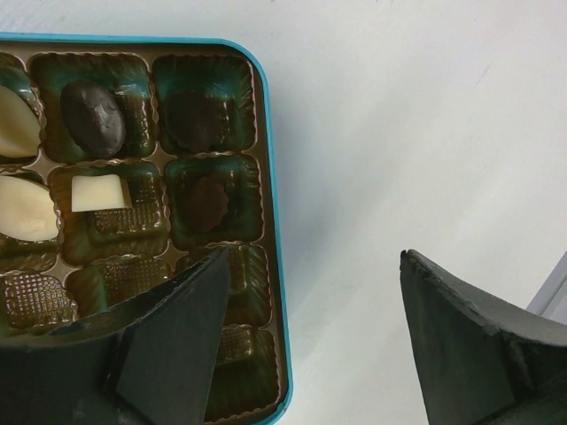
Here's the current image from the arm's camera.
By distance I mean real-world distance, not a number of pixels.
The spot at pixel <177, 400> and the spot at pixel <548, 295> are 357 millimeters apart.
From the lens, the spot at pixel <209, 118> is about 188 millimeters away.
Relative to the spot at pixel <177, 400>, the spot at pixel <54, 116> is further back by 77 millimeters.
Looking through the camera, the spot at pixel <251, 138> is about 180 millimeters away.
